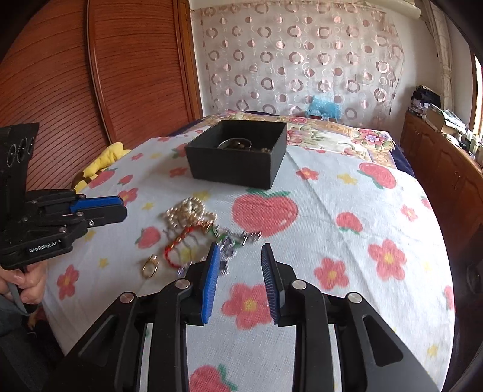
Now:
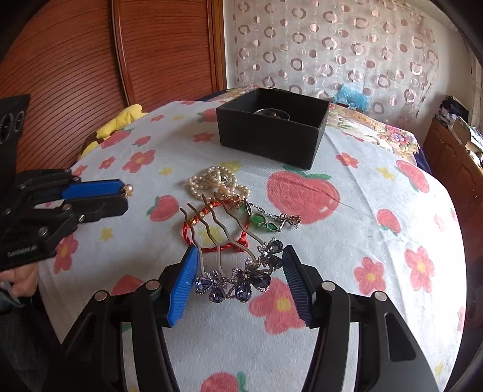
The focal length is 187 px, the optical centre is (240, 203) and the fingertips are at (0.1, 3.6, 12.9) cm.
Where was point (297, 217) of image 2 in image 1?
[258, 232]
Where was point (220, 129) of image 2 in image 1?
[190, 165]
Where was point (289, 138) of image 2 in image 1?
[247, 165]
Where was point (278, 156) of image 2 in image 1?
[242, 181]
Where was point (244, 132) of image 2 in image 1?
[210, 165]
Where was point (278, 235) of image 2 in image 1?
[241, 249]
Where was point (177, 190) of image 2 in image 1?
[159, 221]
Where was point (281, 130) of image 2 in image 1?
[240, 159]
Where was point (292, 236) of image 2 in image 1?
[254, 249]
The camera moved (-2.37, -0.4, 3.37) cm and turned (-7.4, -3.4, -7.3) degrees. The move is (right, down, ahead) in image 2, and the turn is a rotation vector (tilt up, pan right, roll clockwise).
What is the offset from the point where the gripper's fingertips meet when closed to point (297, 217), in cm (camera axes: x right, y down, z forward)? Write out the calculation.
Match in image 1: (258, 232)
Lens distortion: too large to triangulate
Depth ≈ 16.4 cm
Right of the camera ≈ 5.2 cm
Down from the camera ≈ 1.3 cm
From the fingertips = (right, down, depth) - fingertips = (5.2, 1.3, 16.4) - (0.1, 3.6, 12.9) = (5.1, -2.3, 3.5) cm
Would the fingertips close on that exact spot? no
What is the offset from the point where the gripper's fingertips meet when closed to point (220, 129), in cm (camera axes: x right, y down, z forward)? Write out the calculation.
Match in image 1: (190, 165)
Lens distortion: too large to triangulate
Depth ≈ 22.9 cm
Right of the camera ≈ -2.6 cm
Down from the camera ≈ -9.6 cm
From the fingertips = (right, down, depth) - fingertips = (-2.6, -9.6, 22.9) - (0.1, 3.6, 12.9) = (-2.7, -13.2, 10.0) cm
Would the fingertips close on that exact spot? no
